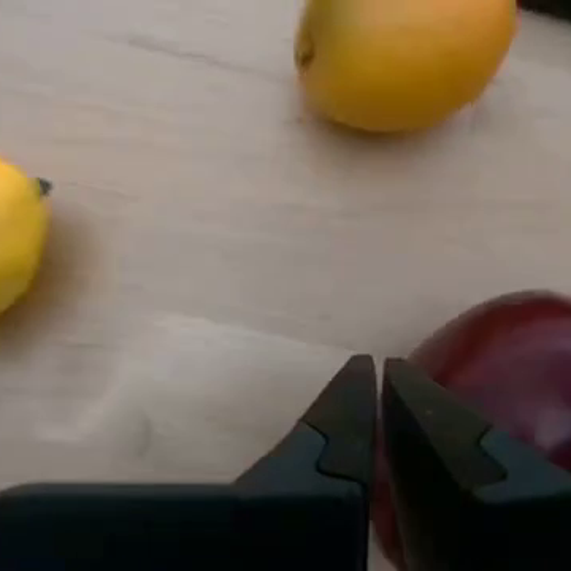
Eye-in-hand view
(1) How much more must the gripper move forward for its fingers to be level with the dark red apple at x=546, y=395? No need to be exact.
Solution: 18 millimetres.
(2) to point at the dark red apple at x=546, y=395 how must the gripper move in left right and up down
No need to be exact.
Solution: Right 44 millimetres, down 17 millimetres.
